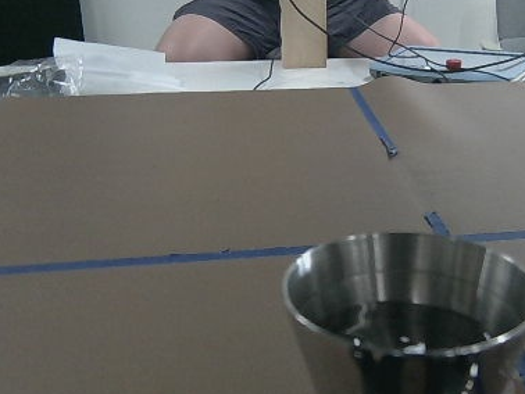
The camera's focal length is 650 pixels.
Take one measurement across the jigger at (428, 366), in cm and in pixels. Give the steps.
Real size ≈ 5.2 cm
Opposite edges: (307, 366), (514, 366)
Apparent size = 514 - 307 = 207 px
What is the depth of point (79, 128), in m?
0.615
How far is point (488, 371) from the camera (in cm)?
15.3
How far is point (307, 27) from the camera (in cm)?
131.9
